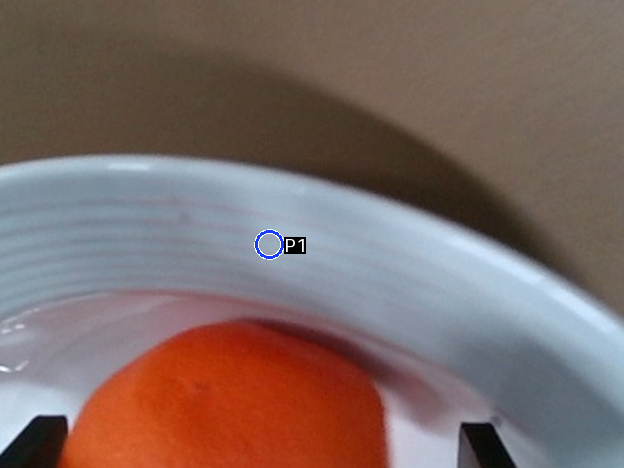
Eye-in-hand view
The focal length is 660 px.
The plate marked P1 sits 5 in from the camera.
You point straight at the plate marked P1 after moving 0 in right and 2 in up.
